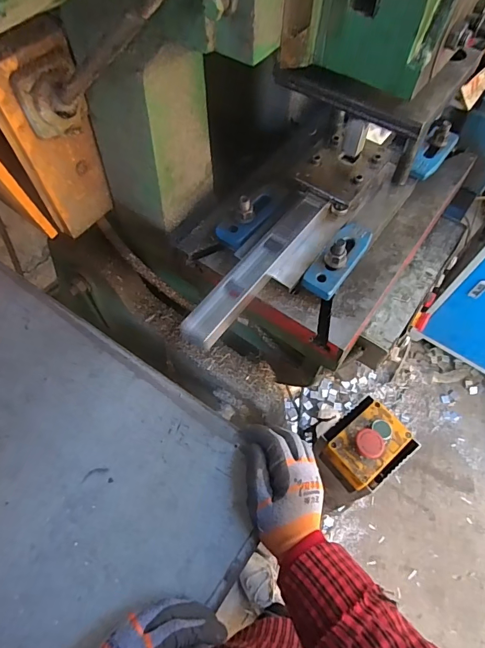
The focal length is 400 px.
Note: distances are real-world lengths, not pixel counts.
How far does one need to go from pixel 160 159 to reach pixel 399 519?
3.962 ft

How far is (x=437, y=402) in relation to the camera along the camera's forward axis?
138.9 cm

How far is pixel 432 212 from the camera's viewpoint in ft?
2.281

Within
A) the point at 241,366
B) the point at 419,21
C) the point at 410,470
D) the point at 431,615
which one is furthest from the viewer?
the point at 410,470

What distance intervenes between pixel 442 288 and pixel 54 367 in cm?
113.7

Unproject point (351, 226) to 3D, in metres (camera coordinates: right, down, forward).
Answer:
(0.171, -0.152, 0.625)

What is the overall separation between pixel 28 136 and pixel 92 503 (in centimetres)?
46.5

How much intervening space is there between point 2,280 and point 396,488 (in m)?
1.206

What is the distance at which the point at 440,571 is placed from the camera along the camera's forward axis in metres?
1.158

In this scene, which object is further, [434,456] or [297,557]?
[434,456]

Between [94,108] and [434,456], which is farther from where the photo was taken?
[434,456]

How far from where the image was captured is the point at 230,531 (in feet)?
1.424

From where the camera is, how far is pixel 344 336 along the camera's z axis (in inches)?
22.56

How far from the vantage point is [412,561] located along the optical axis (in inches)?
46.02

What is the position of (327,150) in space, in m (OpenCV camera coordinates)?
(0.134, -0.273, 0.630)

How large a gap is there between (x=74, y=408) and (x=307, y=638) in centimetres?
34.5

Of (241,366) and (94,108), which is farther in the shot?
(241,366)

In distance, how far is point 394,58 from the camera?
41.0 cm

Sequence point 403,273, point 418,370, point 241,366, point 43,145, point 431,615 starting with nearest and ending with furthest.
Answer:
point 43,145 < point 403,273 < point 241,366 < point 431,615 < point 418,370

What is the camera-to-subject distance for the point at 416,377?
1.420 meters

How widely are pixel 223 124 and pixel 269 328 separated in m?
0.540

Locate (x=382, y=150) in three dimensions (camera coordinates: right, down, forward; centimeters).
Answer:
(22.9, -28.2, 65.1)

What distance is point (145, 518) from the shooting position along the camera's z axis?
440 mm
